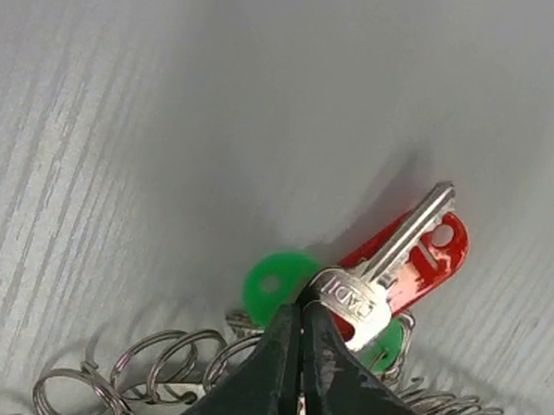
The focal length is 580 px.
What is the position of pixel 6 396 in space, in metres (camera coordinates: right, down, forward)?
(-0.068, 0.047, 0.147)

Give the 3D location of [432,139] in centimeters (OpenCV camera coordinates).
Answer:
(3.9, -1.7, 14.6)

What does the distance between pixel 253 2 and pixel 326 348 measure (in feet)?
0.25

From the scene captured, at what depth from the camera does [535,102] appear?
147 millimetres

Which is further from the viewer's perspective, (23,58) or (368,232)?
(368,232)

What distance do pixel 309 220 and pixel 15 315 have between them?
0.244ft

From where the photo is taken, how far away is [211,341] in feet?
0.49

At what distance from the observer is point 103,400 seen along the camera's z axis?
0.495 ft

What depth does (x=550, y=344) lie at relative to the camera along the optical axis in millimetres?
170

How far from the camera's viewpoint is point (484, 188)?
0.499ft

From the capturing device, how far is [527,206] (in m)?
0.16

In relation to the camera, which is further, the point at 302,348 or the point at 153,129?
the point at 153,129

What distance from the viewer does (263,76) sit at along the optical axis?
13.5cm

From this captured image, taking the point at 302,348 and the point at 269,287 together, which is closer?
the point at 302,348

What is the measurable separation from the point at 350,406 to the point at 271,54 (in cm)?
8.3

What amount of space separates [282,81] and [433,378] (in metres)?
0.10

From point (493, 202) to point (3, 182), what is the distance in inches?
4.74

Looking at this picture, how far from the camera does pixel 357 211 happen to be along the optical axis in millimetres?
148

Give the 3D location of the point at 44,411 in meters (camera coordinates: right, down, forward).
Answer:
(-0.059, 0.052, 0.149)

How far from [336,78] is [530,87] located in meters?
0.05

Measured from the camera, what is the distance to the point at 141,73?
131mm
